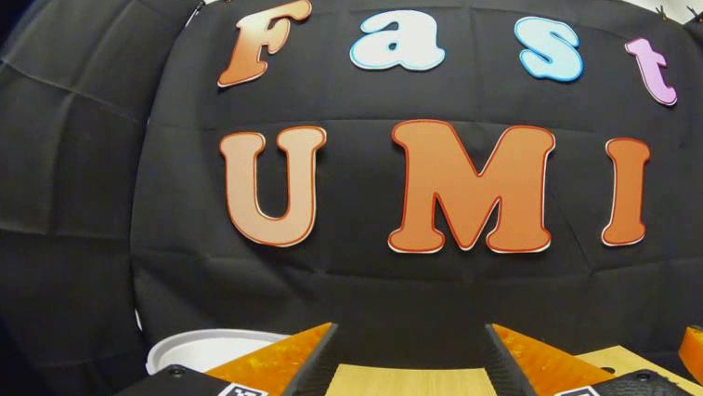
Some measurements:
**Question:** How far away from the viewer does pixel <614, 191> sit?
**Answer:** Roughly 49.2 cm from the viewpoint.

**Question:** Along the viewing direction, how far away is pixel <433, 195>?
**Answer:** Depth: 57.1 cm.

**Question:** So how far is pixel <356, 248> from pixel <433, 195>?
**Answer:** About 19.9 cm, straight-line.

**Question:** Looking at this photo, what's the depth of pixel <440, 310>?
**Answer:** 57.4 cm, roughly.

